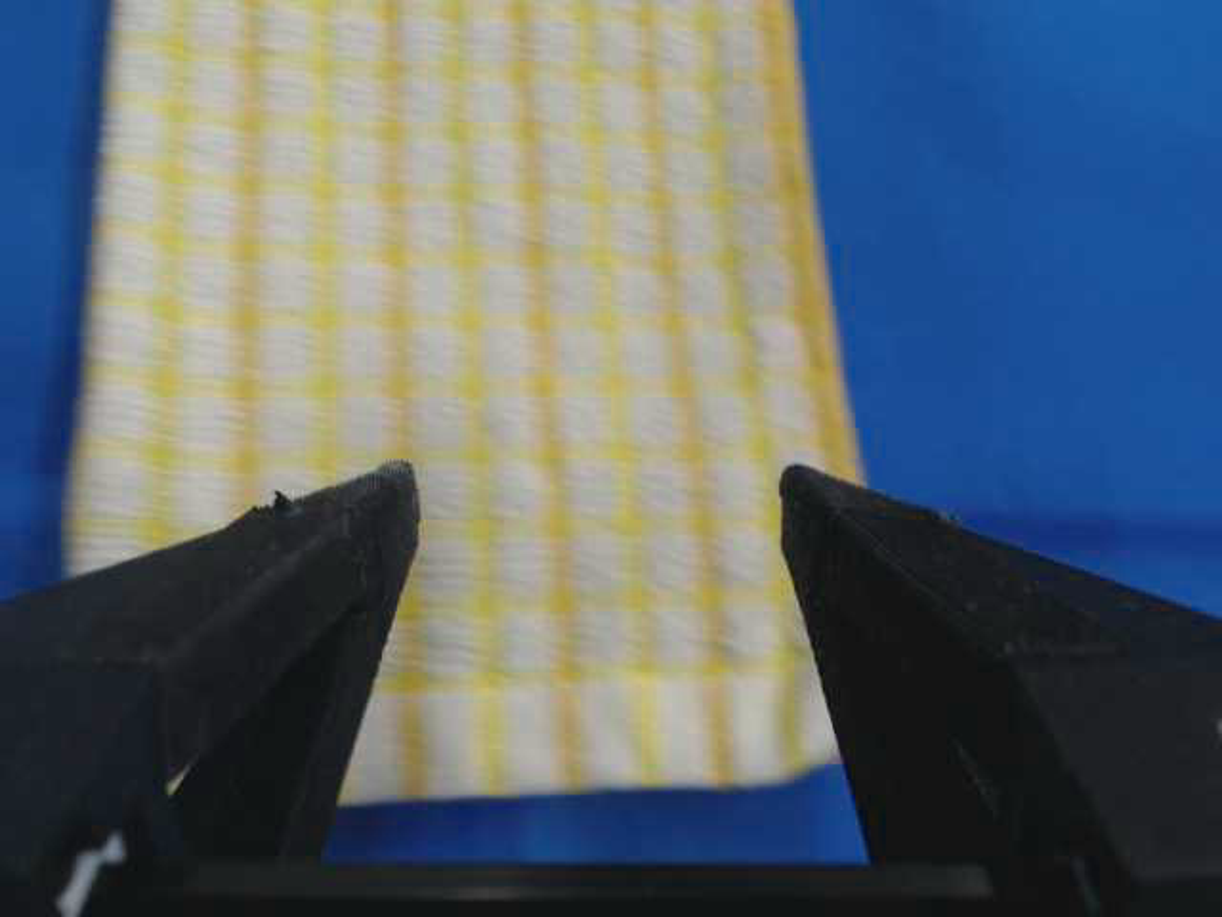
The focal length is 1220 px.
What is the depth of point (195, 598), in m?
0.103
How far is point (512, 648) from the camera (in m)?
0.211
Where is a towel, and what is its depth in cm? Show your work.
Position in the image: (493, 243)
Opposite edges: (83, 400), (844, 400)
Size in the image = 844 − 83 = 761 px
True size ≈ 13.9 cm
Depth = focal length × true size ÷ size in the image = 1220 × 13.9 ÷ 761 = 22.3 cm
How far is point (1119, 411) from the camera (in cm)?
24.9
